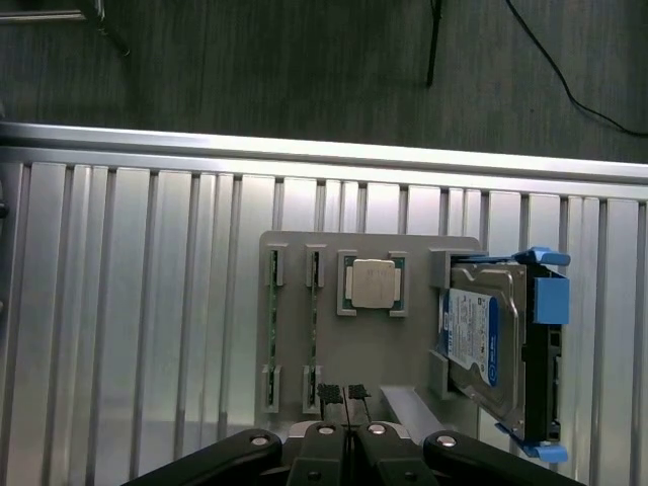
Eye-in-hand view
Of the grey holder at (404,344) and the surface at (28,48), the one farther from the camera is the surface at (28,48).
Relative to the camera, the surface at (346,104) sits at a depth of 48.8 inches.
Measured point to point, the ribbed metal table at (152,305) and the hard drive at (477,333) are 11.2 inches apart.
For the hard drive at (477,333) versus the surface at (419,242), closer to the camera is the hard drive at (477,333).
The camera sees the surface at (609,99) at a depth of 51.0 inches.
